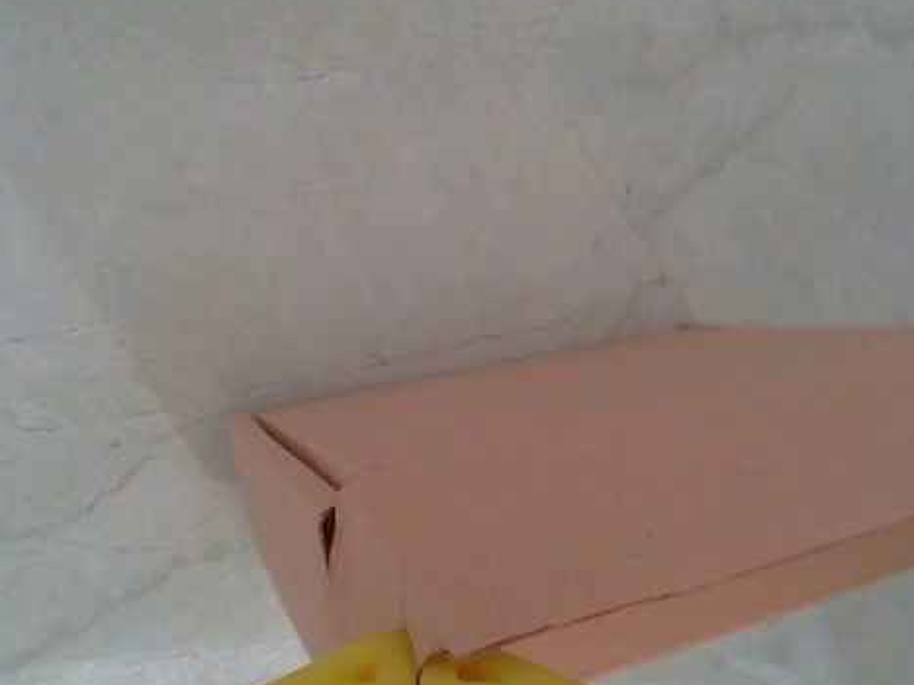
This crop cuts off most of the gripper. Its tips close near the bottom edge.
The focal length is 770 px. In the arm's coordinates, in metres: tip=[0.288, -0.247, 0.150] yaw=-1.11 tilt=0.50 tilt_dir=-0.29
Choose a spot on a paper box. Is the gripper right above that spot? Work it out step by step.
Paper box: at (521, 548)
Going straight down, the gripper lands at: (274, 498)
Error right in the image ≈ 0.014 m
Error up in the image ≈ 0.014 m (as if seen from straight overhead; perspective puts the point's pixel below the landing spot)
Image right, in the arm's axes = (cos(yaw), sin(yaw)) = (cos(-1.11), sin(-1.11)) = (0.445, -0.896)
Image up, in the arm's axes = (-sin(yaw), cos(yaw)) = (0.896, 0.445)
Move = error right × image right + error up × image up = 0.014 × (0.445, -0.896) + 0.014 × (0.896, 0.445) = (0.019, -0.006) m
Target = tip + move = (0.288, -0.247) + (0.019, -0.006) = (0.307, -0.253) m
Length of the move = √(0.019² + (-0.006)²) = 0.01992 m
Lined up (within 0.02 m)? 0.01992 < 0.02, so yes
